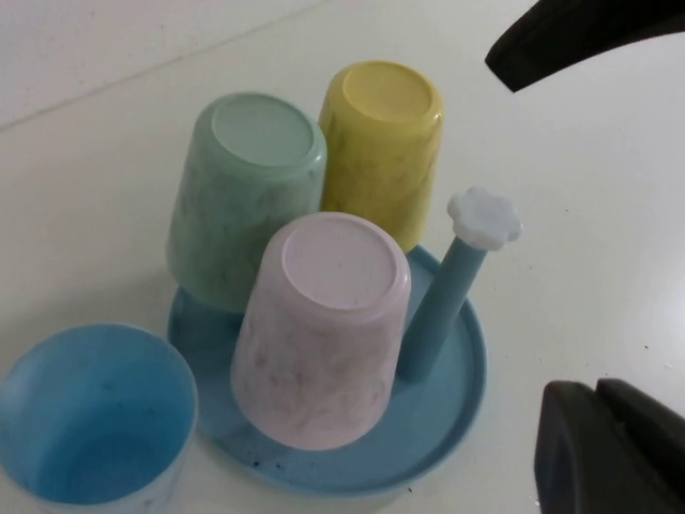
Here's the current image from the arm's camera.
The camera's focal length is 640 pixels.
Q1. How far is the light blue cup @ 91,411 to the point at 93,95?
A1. 29.1 centimeters

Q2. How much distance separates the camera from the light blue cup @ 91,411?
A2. 32.7 centimeters

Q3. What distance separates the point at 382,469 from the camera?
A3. 36.4 centimeters

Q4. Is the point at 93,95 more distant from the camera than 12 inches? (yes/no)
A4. yes

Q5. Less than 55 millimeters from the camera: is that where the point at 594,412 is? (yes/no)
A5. no

